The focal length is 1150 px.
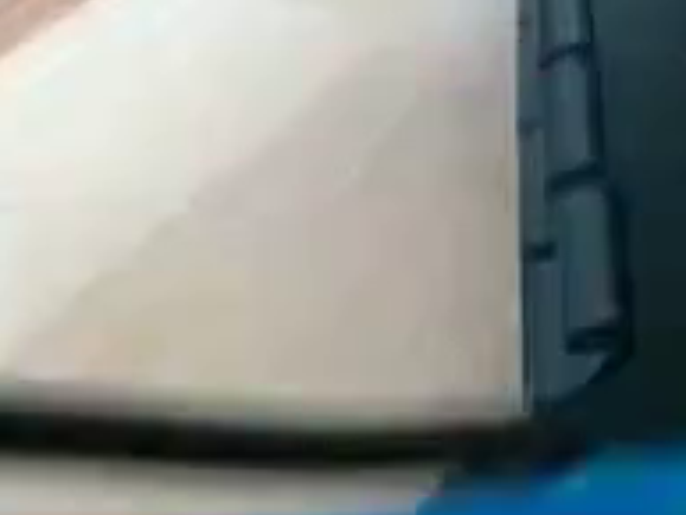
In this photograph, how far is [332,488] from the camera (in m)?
0.13

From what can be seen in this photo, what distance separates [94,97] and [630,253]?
108mm

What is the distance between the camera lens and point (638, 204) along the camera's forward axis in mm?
110

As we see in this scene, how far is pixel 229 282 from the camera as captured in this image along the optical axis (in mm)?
158

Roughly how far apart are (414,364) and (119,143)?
0.206 feet

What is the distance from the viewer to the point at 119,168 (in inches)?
6.92

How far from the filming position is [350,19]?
192mm

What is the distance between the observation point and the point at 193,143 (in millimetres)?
178

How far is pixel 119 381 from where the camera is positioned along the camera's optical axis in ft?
0.49

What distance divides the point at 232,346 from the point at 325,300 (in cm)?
1.4

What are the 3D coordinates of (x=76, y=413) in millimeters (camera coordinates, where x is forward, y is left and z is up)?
(147, 33, -20)

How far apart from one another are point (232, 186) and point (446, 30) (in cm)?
4.5

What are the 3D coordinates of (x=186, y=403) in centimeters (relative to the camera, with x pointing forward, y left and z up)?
(14.6, 1.9, -1.8)

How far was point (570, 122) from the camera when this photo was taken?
12.0 centimetres

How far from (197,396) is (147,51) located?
0.231 ft

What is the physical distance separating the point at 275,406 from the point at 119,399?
0.066 ft

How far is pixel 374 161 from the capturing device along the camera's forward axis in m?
0.17

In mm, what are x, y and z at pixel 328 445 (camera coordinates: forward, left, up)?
(139, 1, -23)
